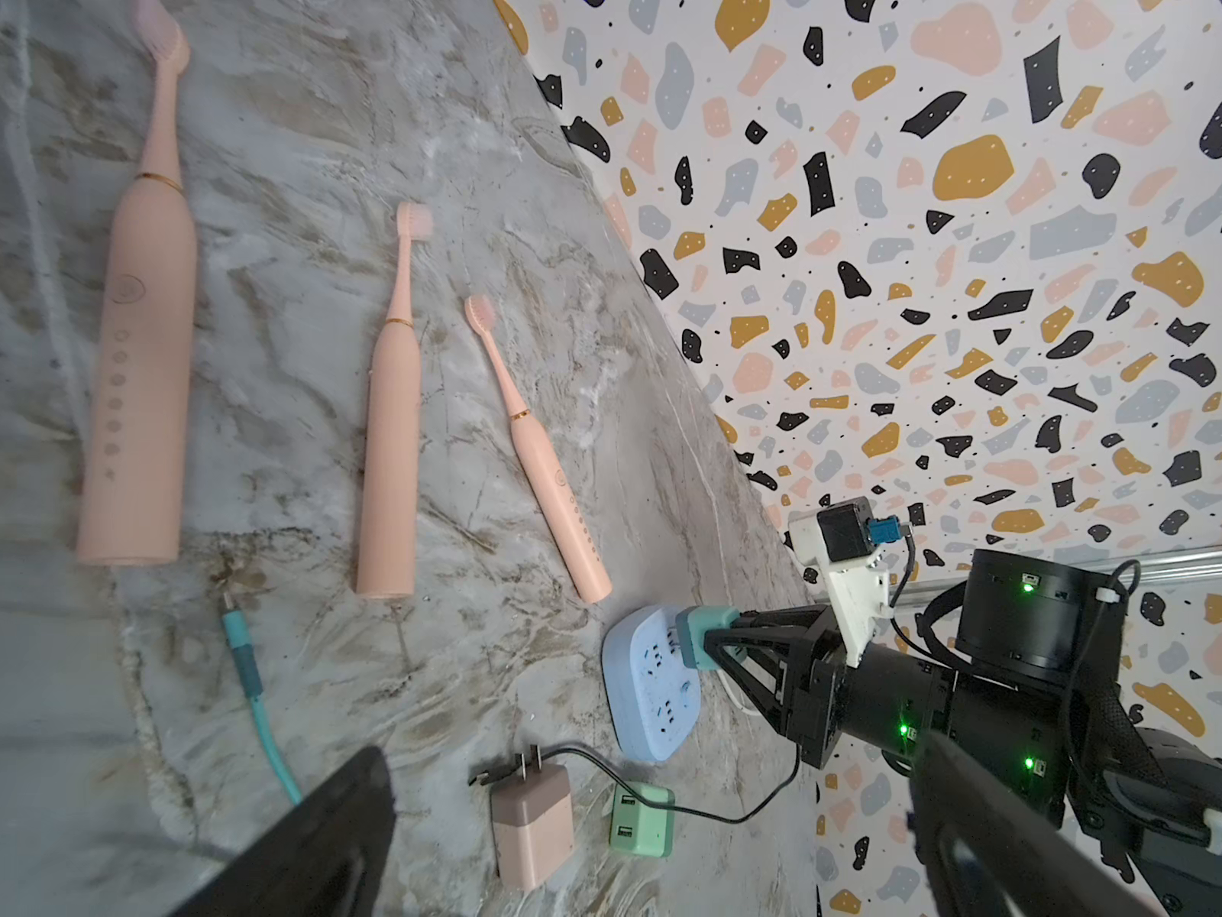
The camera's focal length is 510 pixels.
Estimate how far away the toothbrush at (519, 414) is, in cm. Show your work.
Actual span ≈ 20.9 cm
Opposite edges: (469, 297), (599, 600)
Span in pixels = √((599 − 469)² + (600 − 297)²) = 330 px
Depth = focal length × actual span / span in pixels = 510 × 20.9 / 330 = 32.3 cm
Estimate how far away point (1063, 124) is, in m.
0.451
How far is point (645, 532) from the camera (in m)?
0.480
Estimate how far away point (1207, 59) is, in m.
0.410
